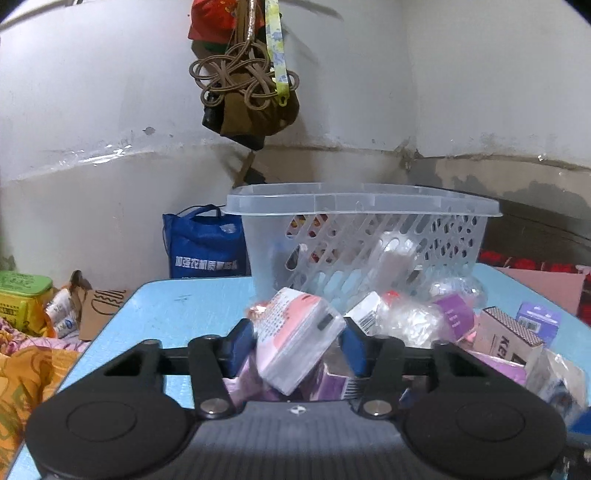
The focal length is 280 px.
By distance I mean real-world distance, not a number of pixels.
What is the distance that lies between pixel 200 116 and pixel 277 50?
13.85 inches

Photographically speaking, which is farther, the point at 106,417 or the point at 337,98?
the point at 337,98

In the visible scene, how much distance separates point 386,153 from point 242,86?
0.779m

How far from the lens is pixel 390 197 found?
8.02 inches

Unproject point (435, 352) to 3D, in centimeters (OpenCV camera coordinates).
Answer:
(5.2, 3.3, 8.8)

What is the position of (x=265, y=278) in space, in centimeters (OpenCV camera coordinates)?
(-2.5, 1.5, 23.5)

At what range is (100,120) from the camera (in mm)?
638

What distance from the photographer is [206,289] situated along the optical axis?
0.351 metres

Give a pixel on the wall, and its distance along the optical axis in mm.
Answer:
(332, 86), 957 mm

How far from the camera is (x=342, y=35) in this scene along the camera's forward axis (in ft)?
2.946

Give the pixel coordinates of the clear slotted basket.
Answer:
(354, 240)

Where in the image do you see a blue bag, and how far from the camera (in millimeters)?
[203,247], 780 millimeters

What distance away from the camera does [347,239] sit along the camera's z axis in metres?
0.220

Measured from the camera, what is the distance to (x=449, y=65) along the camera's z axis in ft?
2.950

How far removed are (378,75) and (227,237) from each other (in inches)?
39.67

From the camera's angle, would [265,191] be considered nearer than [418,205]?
No

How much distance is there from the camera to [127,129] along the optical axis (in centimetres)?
69.2

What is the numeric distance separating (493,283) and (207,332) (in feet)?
1.322

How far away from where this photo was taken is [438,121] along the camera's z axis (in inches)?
41.78

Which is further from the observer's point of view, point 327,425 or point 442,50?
point 442,50
